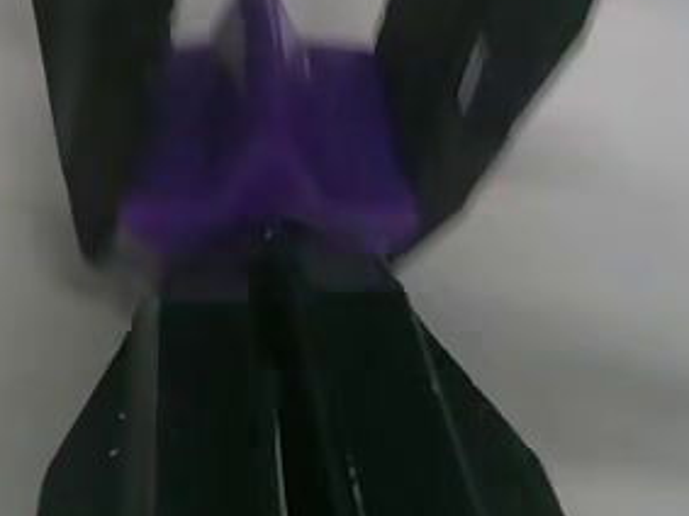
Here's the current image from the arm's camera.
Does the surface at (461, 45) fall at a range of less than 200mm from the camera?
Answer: yes
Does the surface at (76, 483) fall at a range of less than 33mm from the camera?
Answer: no
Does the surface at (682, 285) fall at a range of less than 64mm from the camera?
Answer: no
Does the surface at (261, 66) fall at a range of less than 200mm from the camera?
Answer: yes
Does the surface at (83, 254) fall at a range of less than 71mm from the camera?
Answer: no
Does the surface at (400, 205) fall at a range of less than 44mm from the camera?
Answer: no
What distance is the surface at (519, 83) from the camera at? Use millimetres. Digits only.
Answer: 107
